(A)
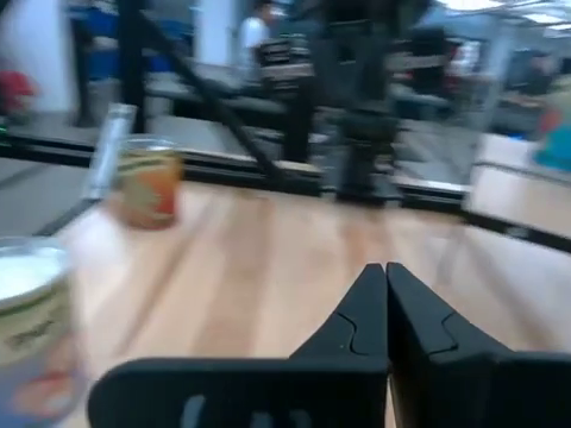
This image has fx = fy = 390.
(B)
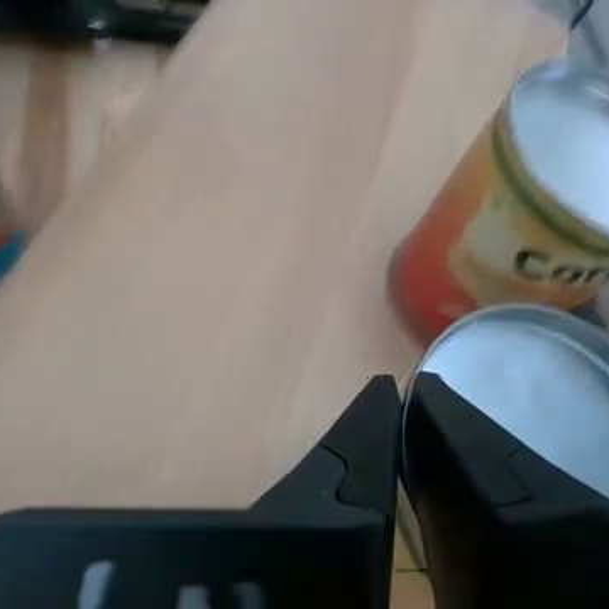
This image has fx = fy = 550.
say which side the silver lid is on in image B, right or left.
right
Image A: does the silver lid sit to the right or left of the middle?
left
